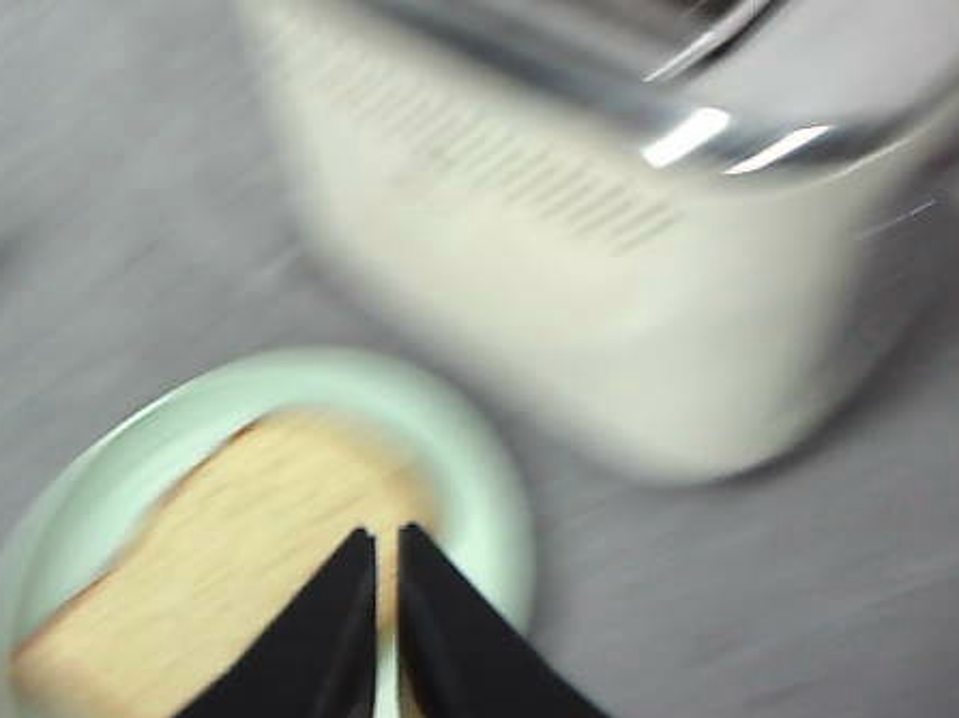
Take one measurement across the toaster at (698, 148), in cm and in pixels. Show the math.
Physical size ≈ 23.5 cm
Edge pixels: (279, 148), (936, 148)
Size in pixels = 936 - 279 = 657 px
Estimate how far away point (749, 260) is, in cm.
26.5
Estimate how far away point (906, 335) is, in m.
0.400
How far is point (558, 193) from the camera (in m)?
0.283
